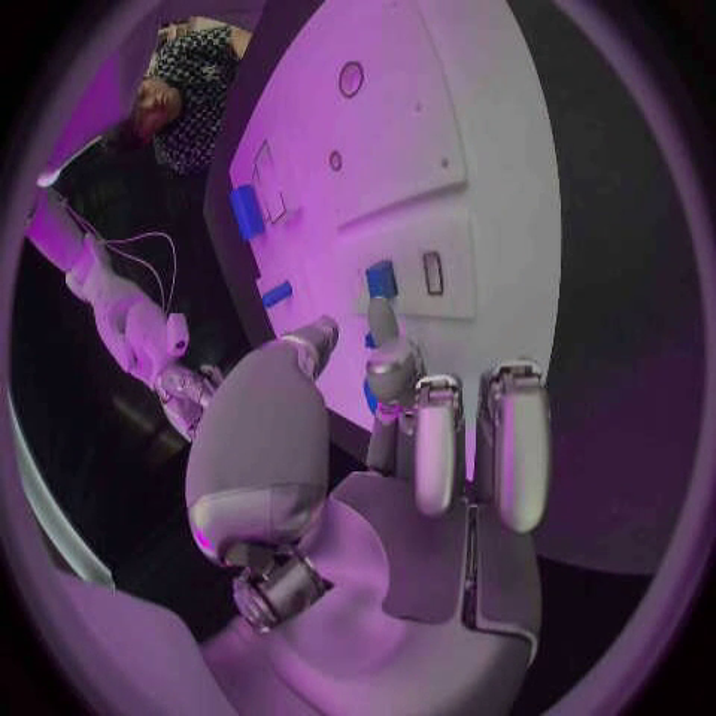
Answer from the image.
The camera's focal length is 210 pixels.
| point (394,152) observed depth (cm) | 10 |
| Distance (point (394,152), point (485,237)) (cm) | 7 |
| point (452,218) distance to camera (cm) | 10 |
